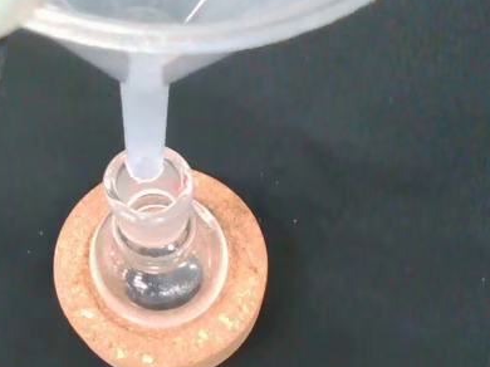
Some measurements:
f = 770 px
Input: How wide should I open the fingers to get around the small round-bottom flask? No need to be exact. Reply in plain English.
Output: That'd be about 5 cm.
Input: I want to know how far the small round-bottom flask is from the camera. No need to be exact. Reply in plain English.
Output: Approximately 25 cm.
